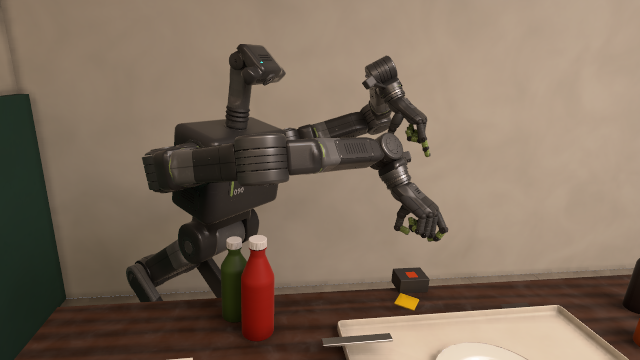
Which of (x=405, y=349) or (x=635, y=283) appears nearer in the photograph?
(x=405, y=349)

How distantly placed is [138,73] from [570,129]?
2.492 m

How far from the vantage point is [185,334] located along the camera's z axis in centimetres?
75.3

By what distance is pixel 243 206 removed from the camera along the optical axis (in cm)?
105.4

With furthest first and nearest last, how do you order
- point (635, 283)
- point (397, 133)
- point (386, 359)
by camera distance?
1. point (397, 133)
2. point (635, 283)
3. point (386, 359)

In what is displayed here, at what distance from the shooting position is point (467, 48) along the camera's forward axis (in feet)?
6.462

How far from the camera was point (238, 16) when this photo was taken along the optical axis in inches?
68.34

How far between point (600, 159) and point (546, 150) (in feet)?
1.374

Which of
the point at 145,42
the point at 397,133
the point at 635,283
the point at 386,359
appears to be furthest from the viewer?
the point at 397,133

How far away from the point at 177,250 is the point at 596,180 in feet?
8.549

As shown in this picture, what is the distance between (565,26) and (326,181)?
160.7 cm

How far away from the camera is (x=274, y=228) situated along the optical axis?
209.7 cm

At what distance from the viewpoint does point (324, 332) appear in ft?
2.558

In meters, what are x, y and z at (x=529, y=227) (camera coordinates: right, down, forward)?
(1.401, 0.318, 2.401)

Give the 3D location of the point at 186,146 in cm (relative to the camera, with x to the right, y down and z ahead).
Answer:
(-32.9, -8.3, 88.5)

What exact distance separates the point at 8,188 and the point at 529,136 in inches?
107.04

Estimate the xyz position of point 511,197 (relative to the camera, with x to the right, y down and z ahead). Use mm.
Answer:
(1230, 112, 2306)

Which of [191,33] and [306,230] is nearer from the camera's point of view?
[191,33]

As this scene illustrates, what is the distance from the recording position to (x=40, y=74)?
167.1 centimetres

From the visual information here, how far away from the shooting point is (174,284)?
2097mm

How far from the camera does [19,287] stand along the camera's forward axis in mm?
1614

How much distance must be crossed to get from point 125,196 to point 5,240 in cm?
51.3

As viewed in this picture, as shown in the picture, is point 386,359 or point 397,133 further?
point 397,133
